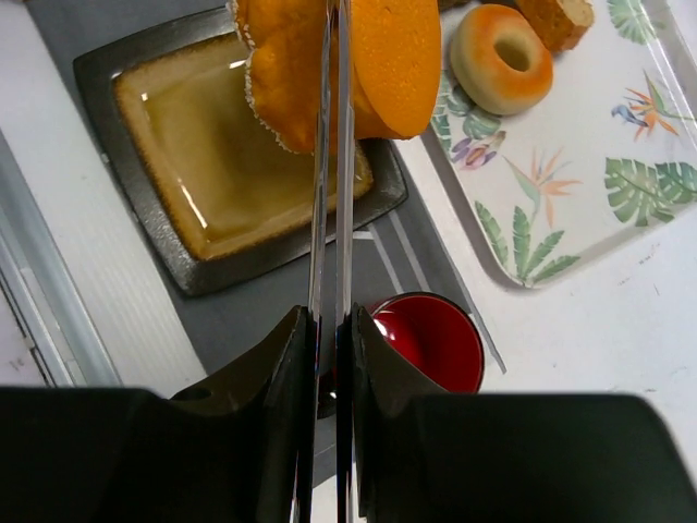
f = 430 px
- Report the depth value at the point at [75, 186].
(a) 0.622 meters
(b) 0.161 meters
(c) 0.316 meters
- (c)
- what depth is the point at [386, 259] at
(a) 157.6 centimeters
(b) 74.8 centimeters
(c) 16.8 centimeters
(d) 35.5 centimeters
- (d)
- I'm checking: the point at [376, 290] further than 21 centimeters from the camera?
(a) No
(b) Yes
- (b)
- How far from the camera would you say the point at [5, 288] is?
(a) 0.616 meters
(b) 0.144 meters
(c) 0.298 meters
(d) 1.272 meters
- (c)
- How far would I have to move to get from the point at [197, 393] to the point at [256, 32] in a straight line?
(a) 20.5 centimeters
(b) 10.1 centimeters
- (a)
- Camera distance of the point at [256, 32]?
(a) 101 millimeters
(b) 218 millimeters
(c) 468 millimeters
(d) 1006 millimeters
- (b)
